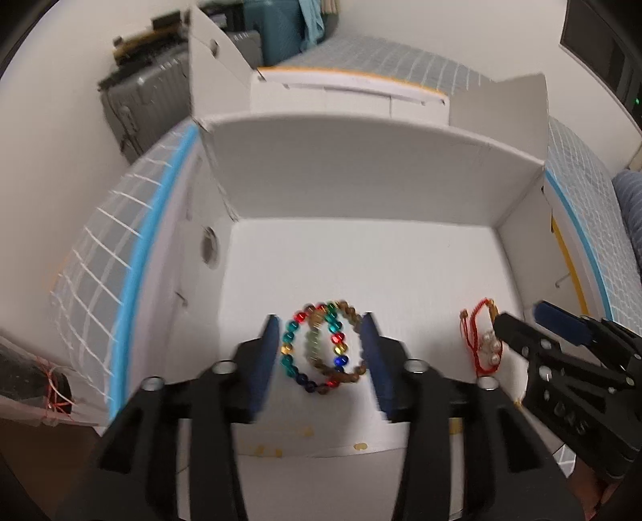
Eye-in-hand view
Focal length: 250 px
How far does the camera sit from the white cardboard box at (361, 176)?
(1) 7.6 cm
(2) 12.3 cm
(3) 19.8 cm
(3)
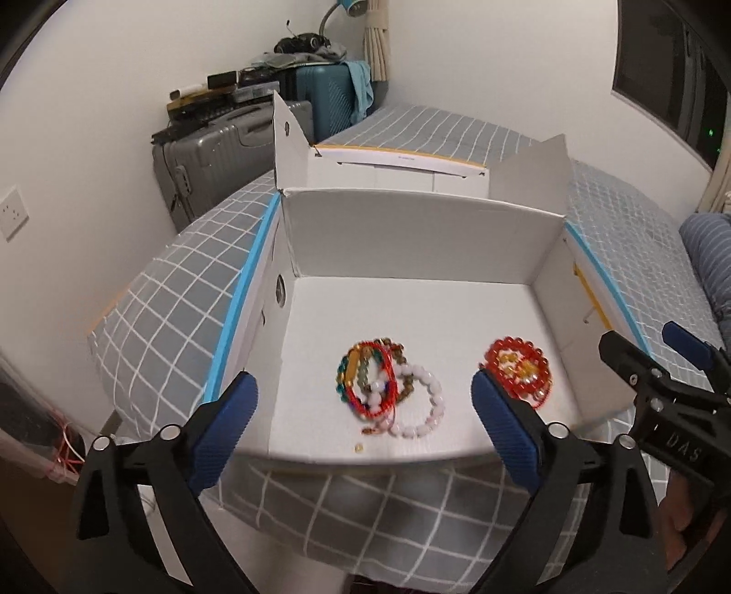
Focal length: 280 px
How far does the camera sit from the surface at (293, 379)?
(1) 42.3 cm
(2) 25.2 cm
(2)
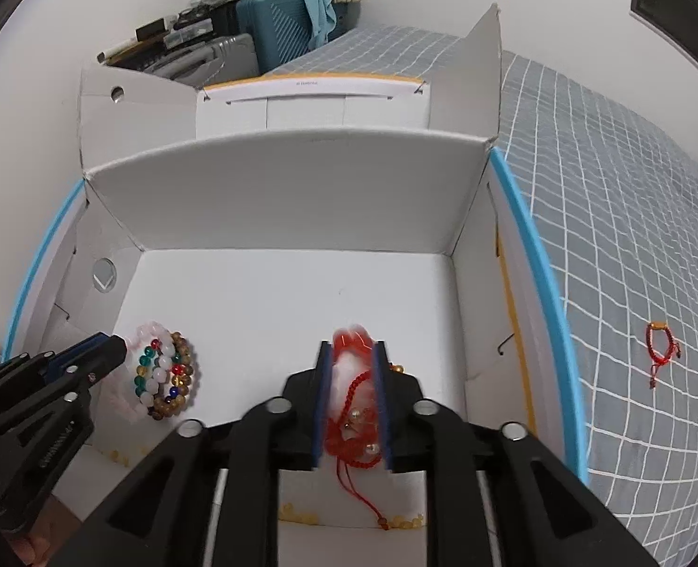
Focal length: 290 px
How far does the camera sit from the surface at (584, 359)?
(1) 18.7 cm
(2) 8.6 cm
(1)
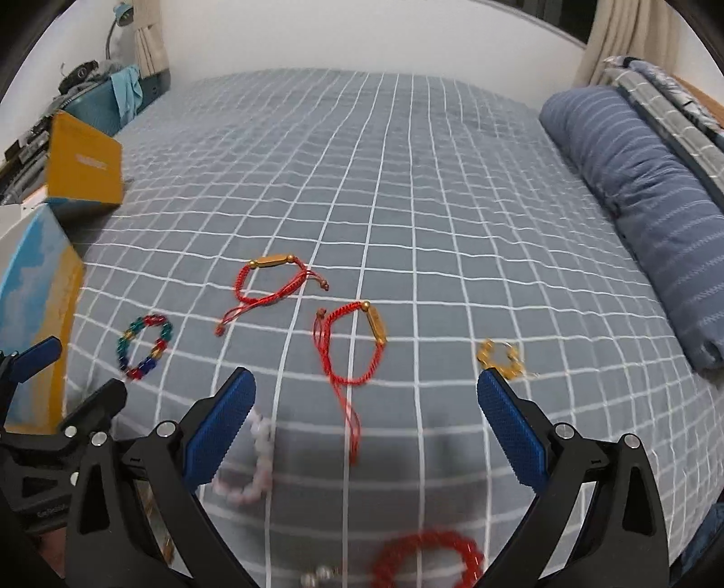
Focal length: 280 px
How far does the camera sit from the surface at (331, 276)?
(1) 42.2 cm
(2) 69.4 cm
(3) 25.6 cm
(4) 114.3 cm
(3)
